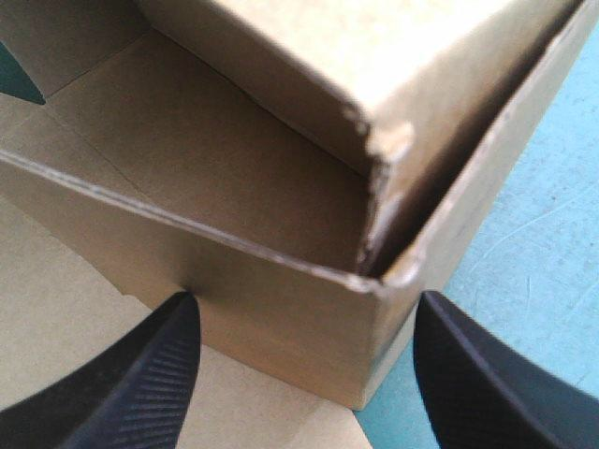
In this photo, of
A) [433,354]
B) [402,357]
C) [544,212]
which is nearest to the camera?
[433,354]

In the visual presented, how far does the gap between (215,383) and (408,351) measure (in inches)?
3.82

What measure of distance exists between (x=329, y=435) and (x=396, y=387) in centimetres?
3.9

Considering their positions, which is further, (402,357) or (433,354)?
(402,357)

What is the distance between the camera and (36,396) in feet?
0.24

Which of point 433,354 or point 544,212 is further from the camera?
point 544,212

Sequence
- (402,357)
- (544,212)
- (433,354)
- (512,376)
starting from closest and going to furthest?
(512,376) → (433,354) → (402,357) → (544,212)

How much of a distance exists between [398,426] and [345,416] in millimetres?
25

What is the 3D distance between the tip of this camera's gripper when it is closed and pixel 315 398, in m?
0.12

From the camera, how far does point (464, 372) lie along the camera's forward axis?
0.292ft

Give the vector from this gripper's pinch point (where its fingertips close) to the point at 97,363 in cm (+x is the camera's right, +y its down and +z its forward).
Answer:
(-3.8, -0.3, -3.8)

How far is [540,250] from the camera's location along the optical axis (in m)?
0.25

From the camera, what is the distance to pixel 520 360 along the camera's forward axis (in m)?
0.09

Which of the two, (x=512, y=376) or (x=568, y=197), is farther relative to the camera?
(x=568, y=197)

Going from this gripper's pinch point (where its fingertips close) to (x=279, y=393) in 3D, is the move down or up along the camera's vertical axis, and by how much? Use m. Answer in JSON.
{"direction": "down", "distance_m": 0.061}

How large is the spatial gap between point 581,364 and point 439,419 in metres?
0.16

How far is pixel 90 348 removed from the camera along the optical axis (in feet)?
0.80

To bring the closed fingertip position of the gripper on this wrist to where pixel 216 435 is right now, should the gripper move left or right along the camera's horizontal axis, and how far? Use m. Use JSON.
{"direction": "left", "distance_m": 0.040}

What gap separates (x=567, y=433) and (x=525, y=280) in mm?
201

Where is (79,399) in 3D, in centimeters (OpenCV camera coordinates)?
(-3.4, 3.1, 7.3)

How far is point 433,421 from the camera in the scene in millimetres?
107

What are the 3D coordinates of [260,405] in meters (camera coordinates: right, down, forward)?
(-0.018, 0.098, 0.225)

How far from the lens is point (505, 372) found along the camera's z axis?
0.08 m

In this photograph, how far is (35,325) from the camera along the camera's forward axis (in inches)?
9.85

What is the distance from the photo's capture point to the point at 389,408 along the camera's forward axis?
222 mm

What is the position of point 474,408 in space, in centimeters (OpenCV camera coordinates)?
(3.2, 3.7, 8.5)

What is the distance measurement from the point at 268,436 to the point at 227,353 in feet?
0.14
